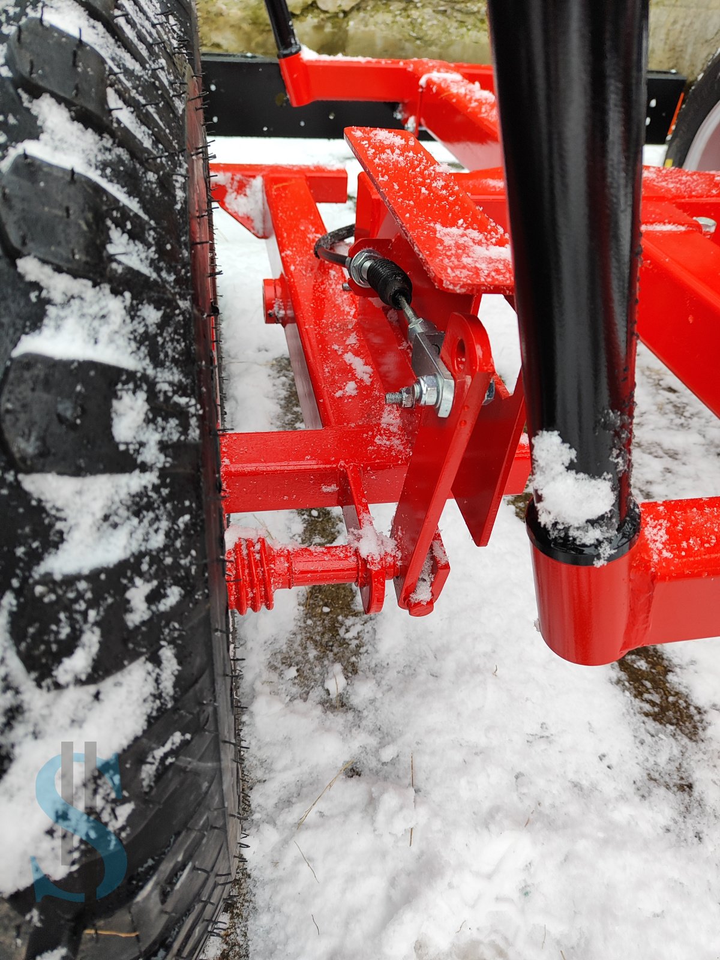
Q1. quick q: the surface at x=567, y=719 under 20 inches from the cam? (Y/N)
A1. N

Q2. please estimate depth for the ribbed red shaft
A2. about 31 inches

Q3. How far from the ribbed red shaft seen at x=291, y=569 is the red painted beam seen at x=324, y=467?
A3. about 5 inches

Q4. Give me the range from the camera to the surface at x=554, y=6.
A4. about 17 inches

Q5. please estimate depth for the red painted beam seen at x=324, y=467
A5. about 34 inches

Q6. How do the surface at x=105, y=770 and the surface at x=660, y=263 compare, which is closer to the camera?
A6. the surface at x=105, y=770

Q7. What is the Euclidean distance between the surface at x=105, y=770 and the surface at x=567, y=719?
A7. about 24 inches

